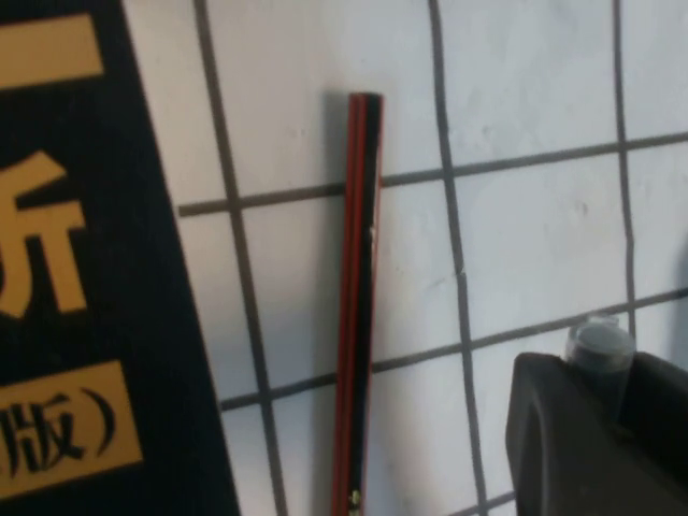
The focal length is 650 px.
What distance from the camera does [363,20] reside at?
5.88 inches

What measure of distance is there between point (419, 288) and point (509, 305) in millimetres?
27

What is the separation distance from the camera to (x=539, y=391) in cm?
9.9

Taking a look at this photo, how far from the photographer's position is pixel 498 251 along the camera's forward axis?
16.5 centimetres

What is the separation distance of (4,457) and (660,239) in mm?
166

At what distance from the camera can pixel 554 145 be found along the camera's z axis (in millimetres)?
169

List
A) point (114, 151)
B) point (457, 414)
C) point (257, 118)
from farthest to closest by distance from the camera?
point (457, 414), point (257, 118), point (114, 151)

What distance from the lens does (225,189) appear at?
141mm

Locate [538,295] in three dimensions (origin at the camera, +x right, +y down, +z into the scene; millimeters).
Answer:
(50, 8, 171)

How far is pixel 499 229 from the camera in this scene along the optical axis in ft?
0.54

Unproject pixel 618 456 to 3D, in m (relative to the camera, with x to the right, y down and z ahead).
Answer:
(0.033, 0.023, 0.080)

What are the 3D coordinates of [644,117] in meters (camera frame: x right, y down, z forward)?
(0.081, -0.040, 0.178)

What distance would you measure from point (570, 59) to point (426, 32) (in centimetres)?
4.1

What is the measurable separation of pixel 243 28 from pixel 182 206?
0.04 metres

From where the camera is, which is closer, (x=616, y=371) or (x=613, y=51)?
(x=616, y=371)

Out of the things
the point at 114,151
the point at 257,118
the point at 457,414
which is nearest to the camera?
the point at 114,151

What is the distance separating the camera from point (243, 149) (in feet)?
0.46

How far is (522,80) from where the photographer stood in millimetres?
165

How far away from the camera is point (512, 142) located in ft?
0.54

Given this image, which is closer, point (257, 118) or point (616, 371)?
point (616, 371)

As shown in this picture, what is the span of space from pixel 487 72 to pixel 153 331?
104 mm
